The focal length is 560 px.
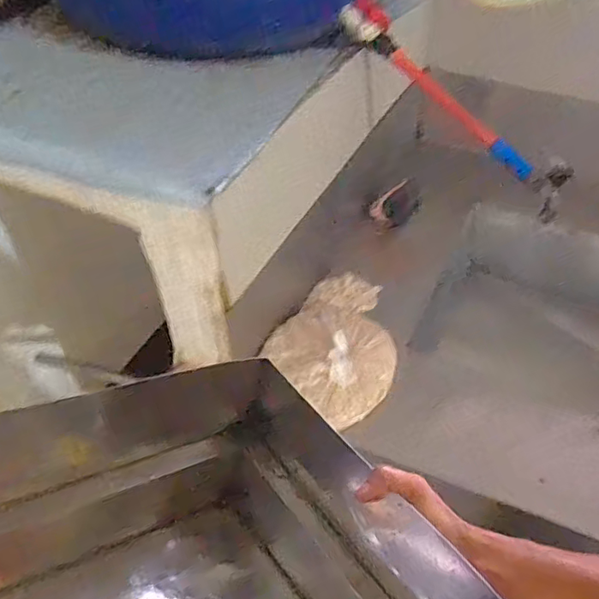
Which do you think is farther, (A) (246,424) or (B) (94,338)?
(B) (94,338)

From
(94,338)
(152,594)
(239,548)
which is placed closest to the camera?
(152,594)

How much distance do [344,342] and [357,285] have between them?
0.22 m

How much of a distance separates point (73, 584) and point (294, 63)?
2.468 ft

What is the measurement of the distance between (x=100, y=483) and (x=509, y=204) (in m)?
1.06

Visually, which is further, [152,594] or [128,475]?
[128,475]

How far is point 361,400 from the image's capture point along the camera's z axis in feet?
2.70

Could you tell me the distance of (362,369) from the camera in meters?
0.87

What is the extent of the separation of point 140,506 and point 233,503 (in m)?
0.10

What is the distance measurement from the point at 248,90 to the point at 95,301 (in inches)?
34.39

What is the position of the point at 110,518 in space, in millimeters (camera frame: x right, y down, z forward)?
(-198, 232, 584)

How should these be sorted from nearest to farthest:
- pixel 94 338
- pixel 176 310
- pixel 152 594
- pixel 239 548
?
pixel 152 594, pixel 239 548, pixel 176 310, pixel 94 338

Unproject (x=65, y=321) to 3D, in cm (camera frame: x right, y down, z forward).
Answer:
(-59.7, 6.4, 147.9)

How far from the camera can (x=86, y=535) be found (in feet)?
1.87

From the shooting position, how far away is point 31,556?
21.14 inches

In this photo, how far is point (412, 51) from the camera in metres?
1.36

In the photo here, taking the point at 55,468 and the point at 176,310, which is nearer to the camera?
the point at 55,468

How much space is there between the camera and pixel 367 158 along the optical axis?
1160 mm

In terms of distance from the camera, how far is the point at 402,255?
47.31 inches

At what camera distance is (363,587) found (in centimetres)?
49.4

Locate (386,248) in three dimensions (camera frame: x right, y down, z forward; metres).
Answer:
(0.193, -0.108, 1.209)

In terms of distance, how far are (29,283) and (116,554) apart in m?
0.99

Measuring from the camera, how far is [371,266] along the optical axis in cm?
122.7
